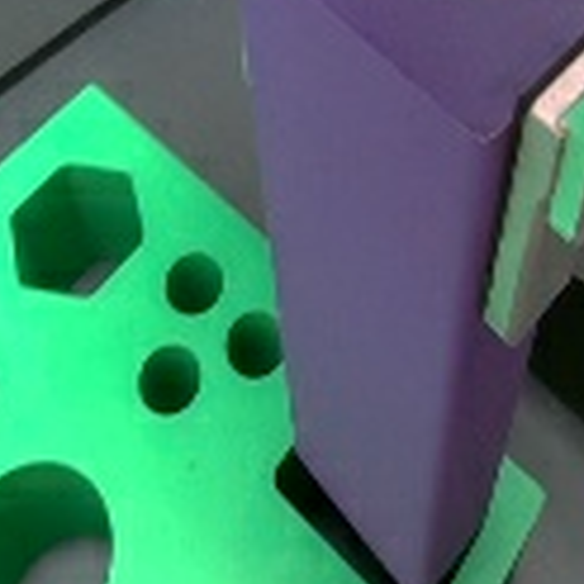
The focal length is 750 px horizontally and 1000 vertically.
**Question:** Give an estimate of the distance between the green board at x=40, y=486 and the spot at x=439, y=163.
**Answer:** 19.4 centimetres

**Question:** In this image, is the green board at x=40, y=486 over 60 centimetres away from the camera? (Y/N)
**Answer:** N

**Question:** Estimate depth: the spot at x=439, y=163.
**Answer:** 11.4 centimetres

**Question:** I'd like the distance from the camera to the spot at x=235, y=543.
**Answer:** 23.5 centimetres

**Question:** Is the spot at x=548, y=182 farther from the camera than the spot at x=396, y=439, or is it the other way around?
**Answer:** The spot at x=396, y=439

